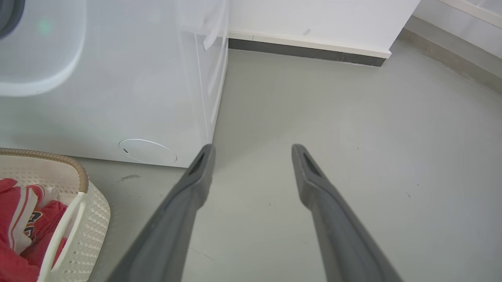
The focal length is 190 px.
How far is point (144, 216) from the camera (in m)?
0.417
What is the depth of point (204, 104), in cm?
34.5
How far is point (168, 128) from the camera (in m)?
0.332
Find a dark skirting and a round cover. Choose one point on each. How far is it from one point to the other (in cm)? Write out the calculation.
Dark skirting: pixel (305, 51), depth ≈ 82.0 cm
Round cover: pixel (147, 150), depth ≈ 39.9 cm
Difference in the image plane ≈ 60.0 cm
Depth difference = 82.0 − 39.9 = 42.1 cm
Straight-line distance = √(difference in the image plane² + depth difference²) = √(60.0² + 42.1²) = 73.3 cm
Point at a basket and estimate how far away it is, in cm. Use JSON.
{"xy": [90, 211], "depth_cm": 30.8}
